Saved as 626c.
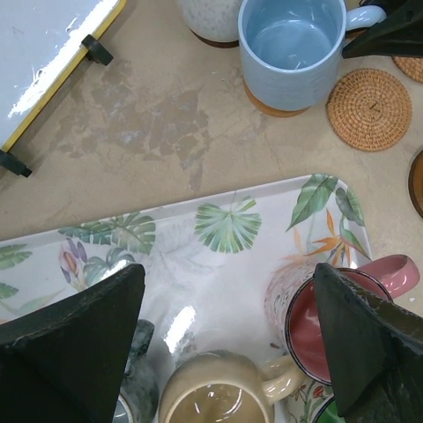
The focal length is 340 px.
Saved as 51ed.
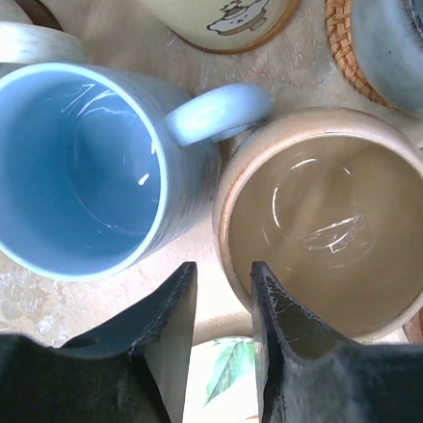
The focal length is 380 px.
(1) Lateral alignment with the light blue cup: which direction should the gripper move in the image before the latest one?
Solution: Right
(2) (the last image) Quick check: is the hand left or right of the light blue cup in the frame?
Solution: Right
